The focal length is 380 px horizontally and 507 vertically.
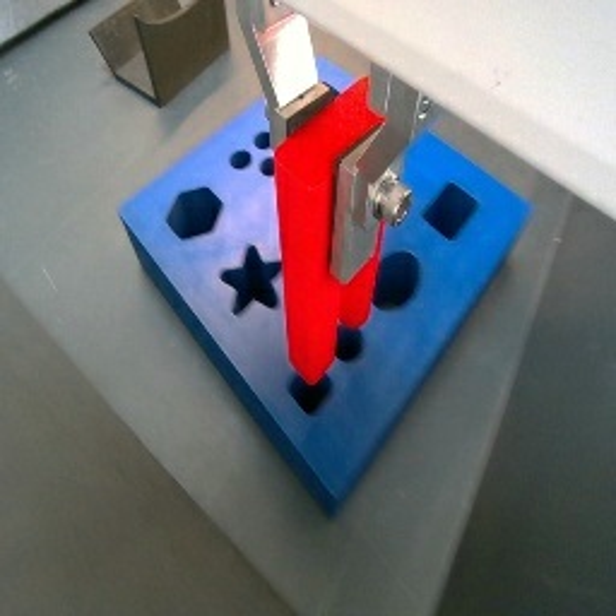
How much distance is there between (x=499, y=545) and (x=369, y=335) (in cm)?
11.3

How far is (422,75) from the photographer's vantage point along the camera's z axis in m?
0.077

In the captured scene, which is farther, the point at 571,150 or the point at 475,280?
the point at 475,280

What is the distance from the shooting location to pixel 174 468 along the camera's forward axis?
0.257 meters

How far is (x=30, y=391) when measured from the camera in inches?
9.49

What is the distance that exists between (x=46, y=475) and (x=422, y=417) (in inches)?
9.26

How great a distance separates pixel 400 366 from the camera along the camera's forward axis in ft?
0.762

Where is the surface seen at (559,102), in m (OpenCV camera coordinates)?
(0.043, -0.026, 0.061)

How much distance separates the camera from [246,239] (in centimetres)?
27.7

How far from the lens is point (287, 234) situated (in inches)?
5.57

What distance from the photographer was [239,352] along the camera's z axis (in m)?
0.238

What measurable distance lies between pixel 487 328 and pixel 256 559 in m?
0.217

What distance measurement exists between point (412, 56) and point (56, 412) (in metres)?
0.257

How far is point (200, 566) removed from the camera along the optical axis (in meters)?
0.209

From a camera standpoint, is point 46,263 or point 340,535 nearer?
point 340,535

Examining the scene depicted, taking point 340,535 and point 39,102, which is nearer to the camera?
point 340,535

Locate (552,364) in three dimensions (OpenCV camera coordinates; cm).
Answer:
(16.6, 2.7, 24.7)
